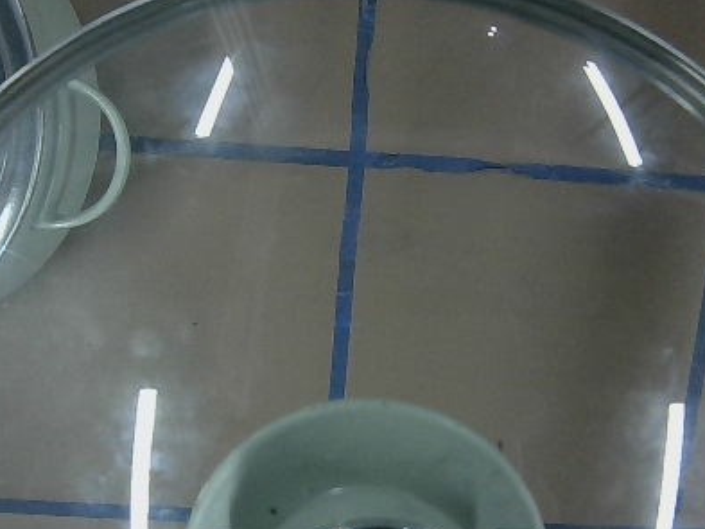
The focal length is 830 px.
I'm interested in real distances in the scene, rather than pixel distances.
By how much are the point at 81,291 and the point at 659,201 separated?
1.186ft

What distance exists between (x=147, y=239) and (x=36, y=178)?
13.4 centimetres

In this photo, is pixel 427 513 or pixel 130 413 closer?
pixel 427 513

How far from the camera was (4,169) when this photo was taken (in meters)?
0.337

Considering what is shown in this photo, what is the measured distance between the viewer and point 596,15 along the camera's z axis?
184 millimetres

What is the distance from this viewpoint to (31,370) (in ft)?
1.612

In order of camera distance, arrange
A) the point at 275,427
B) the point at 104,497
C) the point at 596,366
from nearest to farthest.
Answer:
the point at 275,427 → the point at 104,497 → the point at 596,366

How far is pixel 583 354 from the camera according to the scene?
54.9cm

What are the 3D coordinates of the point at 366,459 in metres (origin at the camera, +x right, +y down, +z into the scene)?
(0.003, 0.036, 0.152)

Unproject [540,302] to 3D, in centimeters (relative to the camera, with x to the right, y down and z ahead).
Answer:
(12.0, 2.4, 54.1)

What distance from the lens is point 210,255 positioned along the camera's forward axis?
1.679 feet

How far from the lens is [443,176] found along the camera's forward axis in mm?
521

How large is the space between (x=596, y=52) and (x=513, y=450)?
1.322 feet

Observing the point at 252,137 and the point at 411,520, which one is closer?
the point at 411,520

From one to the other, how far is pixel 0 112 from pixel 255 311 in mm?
343

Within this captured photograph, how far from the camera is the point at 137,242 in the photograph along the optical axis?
0.495 metres

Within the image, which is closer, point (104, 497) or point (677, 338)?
point (104, 497)

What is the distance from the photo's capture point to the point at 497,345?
1.779 ft

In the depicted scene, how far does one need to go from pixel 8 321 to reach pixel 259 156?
7.04 inches

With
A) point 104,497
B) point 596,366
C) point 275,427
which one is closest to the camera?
point 275,427

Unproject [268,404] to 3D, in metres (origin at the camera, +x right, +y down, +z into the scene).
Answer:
(-0.054, 0.090, 0.531)

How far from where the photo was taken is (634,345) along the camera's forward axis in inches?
21.72

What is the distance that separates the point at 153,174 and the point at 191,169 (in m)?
0.023
